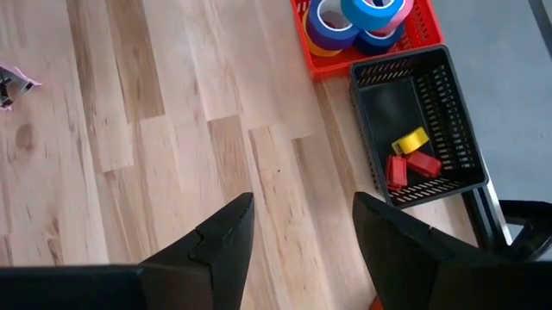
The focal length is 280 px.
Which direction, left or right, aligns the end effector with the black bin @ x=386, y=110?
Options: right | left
right
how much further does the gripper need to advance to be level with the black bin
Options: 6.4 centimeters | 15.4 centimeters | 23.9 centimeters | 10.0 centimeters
23.9 centimeters
